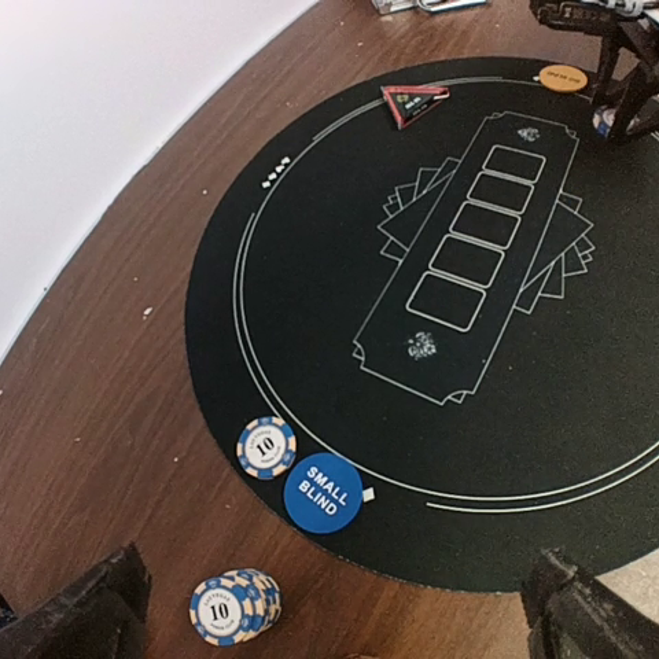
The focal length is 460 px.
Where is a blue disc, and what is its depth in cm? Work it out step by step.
Position in the image: (323, 488)
Opposite edges: (323, 453), (323, 533)
Apparent span = 533 - 453 = 80 px
Real span ≈ 4.8 cm
Depth = focal length · real span / apparent span = 460 · 4.8 / 80 = 27.6 cm
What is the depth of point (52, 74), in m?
0.382
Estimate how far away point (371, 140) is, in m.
0.395
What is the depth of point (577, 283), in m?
0.275
